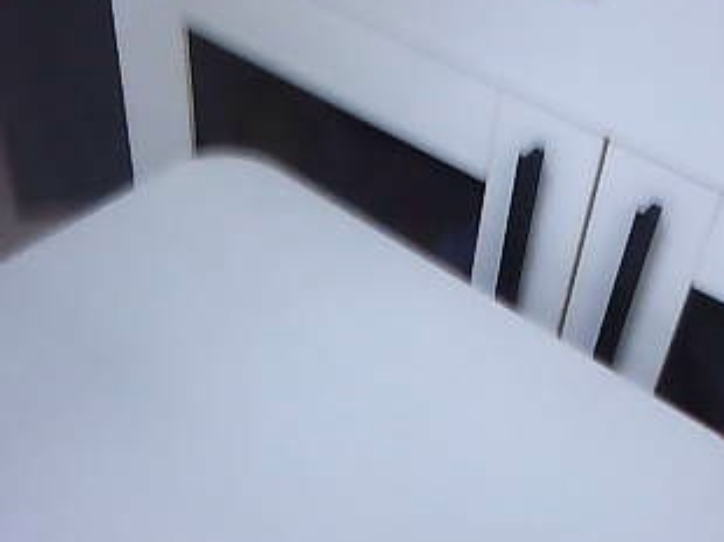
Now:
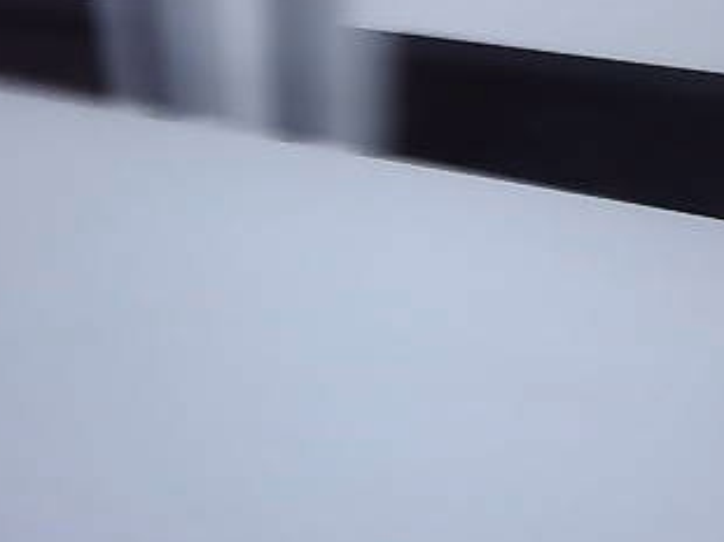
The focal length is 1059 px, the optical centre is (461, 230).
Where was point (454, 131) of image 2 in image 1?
out of view
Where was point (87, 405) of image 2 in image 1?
out of view
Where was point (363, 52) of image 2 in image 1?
[685, 300]
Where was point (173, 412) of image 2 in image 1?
out of view
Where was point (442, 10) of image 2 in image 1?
out of view
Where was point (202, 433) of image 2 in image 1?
out of view
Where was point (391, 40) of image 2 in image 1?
[713, 302]
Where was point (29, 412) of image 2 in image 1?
out of view
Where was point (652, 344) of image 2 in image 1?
out of view
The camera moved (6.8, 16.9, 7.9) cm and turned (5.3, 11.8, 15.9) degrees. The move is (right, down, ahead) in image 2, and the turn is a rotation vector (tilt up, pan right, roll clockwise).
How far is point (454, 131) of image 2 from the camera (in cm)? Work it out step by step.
In image 1: out of view, so can't triangulate
Depth ≈ 55.5 cm
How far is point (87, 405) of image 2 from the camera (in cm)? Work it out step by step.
In image 1: out of view, so can't triangulate
Depth ≈ 37.1 cm
